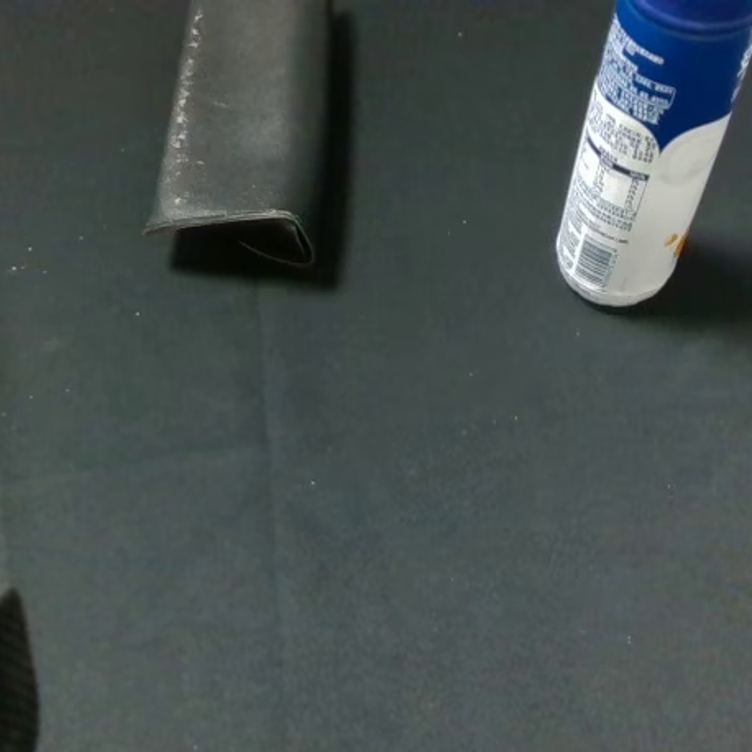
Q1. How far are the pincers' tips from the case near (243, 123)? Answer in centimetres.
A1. ~35.1cm

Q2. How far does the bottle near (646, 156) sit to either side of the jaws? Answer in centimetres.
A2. right by 8.4cm

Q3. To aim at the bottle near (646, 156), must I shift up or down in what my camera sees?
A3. up

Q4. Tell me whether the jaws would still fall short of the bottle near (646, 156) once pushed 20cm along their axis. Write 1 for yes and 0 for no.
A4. 1

